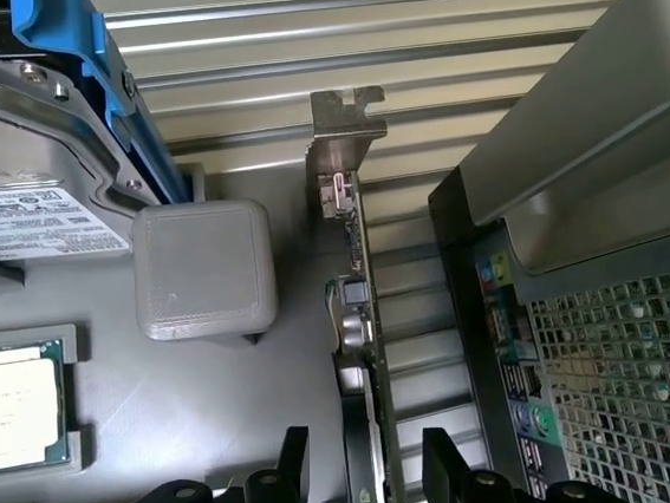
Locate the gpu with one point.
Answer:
(363, 332)

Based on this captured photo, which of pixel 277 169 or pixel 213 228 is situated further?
pixel 277 169

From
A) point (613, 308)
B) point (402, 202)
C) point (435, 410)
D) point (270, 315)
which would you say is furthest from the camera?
point (402, 202)

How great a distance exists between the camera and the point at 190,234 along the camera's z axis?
97 mm

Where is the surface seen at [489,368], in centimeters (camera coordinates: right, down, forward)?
(7.8, 5.9, 23.1)

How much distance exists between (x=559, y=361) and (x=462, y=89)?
17.5 cm

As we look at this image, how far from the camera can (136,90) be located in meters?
0.128

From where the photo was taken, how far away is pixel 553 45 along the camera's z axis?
29.9 centimetres

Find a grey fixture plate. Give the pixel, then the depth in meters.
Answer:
(227, 416), 0.219 meters

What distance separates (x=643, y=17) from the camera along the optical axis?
0.352ft

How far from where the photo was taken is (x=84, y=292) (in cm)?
22.2

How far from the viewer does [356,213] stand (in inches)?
6.27

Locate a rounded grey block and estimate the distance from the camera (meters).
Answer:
[203, 268], 0.096 meters

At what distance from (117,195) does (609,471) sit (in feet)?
0.646

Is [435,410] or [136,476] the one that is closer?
[136,476]

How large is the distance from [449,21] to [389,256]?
156 mm

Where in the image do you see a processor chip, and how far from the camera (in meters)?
[4,411], 0.194 meters

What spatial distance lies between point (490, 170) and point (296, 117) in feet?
0.411

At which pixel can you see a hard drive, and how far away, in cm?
[27, 156], 11.7 cm

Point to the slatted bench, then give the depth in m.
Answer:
[370, 50], 0.280 m

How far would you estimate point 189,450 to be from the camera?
0.213m

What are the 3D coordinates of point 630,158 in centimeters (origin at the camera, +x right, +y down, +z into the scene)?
(8.4, -2.6, 13.2)

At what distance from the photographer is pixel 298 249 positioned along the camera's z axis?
0.242 meters
